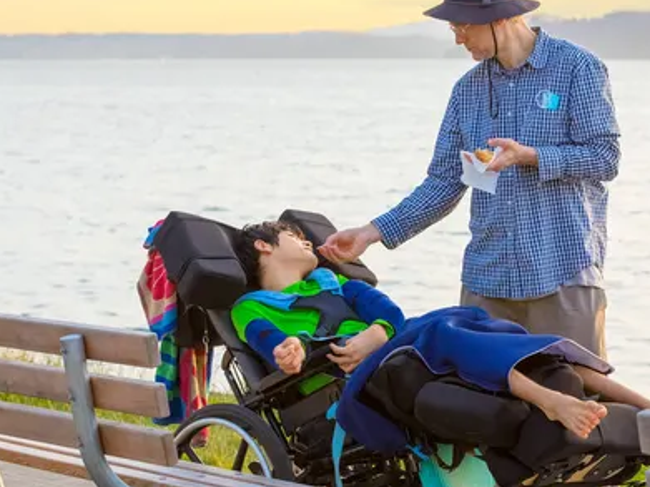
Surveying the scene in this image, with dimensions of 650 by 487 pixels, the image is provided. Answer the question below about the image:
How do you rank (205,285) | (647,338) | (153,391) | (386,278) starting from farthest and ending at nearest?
1. (386,278)
2. (647,338)
3. (205,285)
4. (153,391)

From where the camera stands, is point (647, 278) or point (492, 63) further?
point (647, 278)

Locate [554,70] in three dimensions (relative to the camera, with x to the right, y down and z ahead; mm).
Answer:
(714, -538, 8279)

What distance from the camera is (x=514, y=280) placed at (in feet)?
27.1

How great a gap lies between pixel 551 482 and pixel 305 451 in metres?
1.08

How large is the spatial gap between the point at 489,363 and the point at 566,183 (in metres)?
1.48

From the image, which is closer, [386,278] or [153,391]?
[153,391]

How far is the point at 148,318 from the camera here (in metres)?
8.60

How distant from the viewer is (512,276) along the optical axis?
8264mm

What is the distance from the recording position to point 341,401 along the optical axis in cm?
731

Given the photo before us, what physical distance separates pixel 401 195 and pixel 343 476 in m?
49.7

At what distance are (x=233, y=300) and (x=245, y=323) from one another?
85 millimetres

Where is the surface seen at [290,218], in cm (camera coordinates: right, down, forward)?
(-12, -8, 897)

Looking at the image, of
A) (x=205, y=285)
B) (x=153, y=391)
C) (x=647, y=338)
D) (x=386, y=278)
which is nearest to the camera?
(x=153, y=391)

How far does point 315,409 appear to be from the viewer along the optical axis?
8075 millimetres

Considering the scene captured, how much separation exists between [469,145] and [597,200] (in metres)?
0.45

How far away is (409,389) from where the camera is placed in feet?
23.2

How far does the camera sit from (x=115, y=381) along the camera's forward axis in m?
7.07

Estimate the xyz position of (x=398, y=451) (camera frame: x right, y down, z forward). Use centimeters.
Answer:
(20, 58, 738)

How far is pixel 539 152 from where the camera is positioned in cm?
803

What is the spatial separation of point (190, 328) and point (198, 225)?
1.15ft

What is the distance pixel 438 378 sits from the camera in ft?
23.1

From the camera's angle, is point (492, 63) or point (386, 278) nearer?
point (492, 63)
